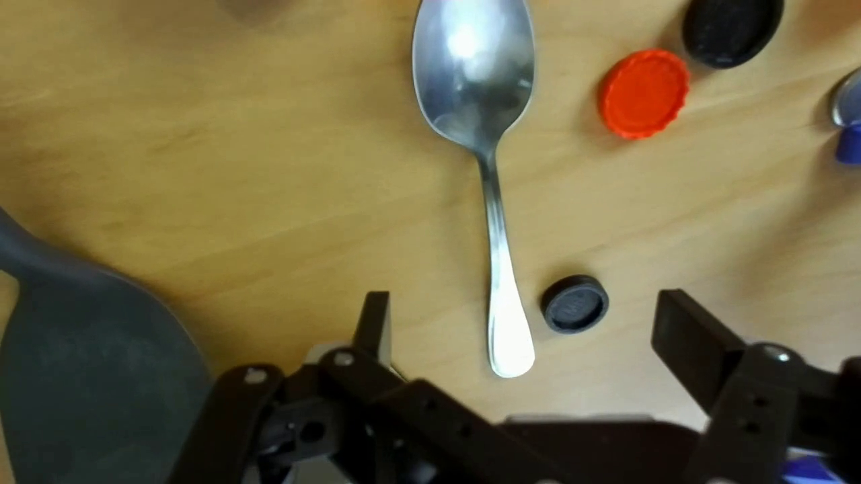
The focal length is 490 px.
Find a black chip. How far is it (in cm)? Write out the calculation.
Pixel: (576, 304)
Edges: (544, 319), (604, 289)
Size in the image = √((604 − 544)² + (319 − 289)²) = 67 px
Actual size ≈ 3.1 cm
Depth = focal length × actual size ÷ size in the image = 490 × 3.1 ÷ 67 = 22.7 cm
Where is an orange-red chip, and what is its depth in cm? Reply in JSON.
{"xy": [644, 95], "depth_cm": 18.2}
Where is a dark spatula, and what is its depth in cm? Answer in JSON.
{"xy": [100, 376], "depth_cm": 20.3}
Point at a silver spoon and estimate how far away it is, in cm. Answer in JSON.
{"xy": [474, 81], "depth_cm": 17.2}
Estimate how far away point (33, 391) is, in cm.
20.3
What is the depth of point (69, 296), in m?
0.19
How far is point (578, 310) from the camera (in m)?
0.24
